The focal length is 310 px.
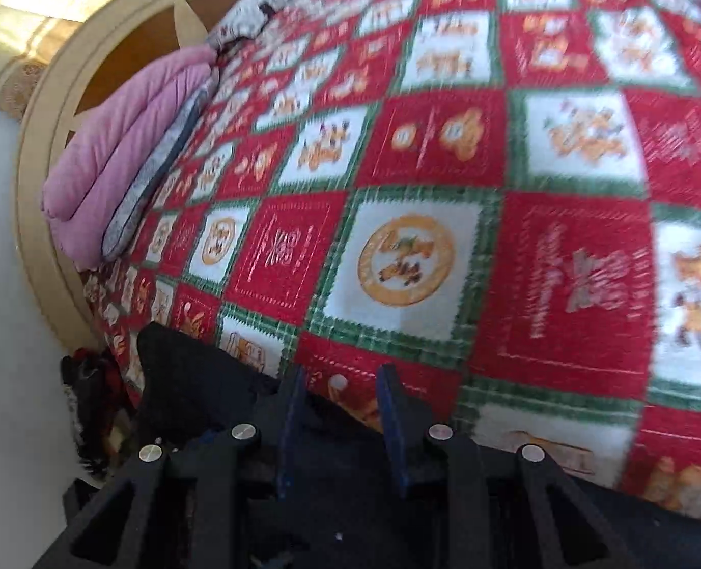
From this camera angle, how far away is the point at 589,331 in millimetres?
102

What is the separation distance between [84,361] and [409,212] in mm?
980

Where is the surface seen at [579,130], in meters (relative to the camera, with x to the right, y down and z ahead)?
(0.133, -0.089, 0.128)

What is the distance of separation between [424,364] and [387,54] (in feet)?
0.936

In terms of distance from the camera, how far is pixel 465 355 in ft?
0.424

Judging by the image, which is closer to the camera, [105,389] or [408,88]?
[408,88]

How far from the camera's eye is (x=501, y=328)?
0.409 feet

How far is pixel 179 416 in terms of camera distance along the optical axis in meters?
0.218

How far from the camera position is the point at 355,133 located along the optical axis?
217 millimetres

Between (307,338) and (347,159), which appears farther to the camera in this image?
(347,159)

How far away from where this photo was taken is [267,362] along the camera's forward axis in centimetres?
19.0

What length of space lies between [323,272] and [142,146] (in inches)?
22.78

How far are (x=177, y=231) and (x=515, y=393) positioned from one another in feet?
1.311

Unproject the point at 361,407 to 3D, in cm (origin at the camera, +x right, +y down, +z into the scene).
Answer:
(0.6, 6.1, 14.7)

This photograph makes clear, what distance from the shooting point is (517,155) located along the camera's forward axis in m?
0.146

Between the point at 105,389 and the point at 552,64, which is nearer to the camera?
the point at 552,64

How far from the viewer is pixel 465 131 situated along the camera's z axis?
168mm
